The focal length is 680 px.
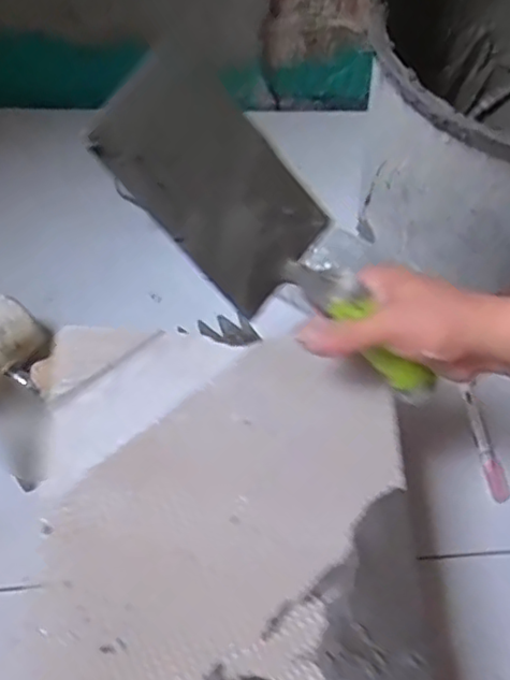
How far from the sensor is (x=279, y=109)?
0.912 meters

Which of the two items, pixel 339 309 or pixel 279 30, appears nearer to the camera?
pixel 339 309

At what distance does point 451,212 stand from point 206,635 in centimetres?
43.0

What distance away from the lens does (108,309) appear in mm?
710

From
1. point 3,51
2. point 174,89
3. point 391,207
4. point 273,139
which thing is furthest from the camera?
point 273,139

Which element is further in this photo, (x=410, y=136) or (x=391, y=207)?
(x=391, y=207)

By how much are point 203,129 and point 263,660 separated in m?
0.331

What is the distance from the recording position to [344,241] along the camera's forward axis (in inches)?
27.26

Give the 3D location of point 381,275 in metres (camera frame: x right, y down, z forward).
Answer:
(0.085, -0.043, 0.467)

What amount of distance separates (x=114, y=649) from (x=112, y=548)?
0.060 metres

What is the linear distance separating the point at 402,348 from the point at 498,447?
29.8 centimetres

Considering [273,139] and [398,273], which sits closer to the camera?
[398,273]

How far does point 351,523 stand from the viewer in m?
0.454

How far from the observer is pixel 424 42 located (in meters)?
0.762

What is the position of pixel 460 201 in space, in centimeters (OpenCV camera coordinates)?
(18.2, -12.3, 62.0)

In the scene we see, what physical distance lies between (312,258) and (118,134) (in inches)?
11.91

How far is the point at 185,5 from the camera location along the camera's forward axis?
30.41 inches

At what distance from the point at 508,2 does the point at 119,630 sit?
68.5cm

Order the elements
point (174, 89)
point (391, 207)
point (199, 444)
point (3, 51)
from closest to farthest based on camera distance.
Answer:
point (174, 89)
point (199, 444)
point (391, 207)
point (3, 51)

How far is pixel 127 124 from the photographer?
0.413 metres

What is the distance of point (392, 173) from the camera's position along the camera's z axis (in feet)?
2.143

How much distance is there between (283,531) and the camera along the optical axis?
0.448m

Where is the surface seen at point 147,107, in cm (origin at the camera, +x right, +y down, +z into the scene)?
(-6.6, -14.1, 41.9)
